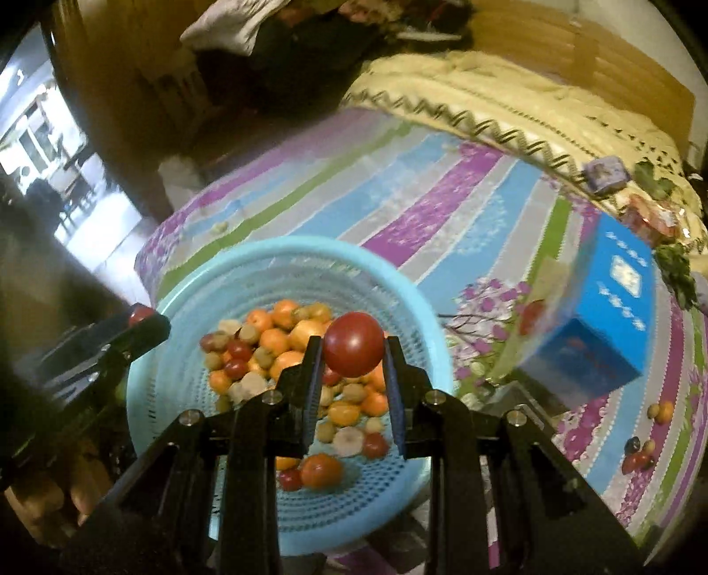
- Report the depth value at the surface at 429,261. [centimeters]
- Approx. 41.1 centimeters.
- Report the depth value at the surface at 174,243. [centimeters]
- Approx. 49.3 centimeters.
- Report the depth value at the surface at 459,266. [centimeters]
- Approx. 39.9 centimeters.
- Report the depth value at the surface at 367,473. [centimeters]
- Approx. 23.4 centimeters.
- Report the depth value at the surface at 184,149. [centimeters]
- Approx. 108.0 centimeters.
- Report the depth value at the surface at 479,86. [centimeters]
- Approx. 68.3 centimeters.
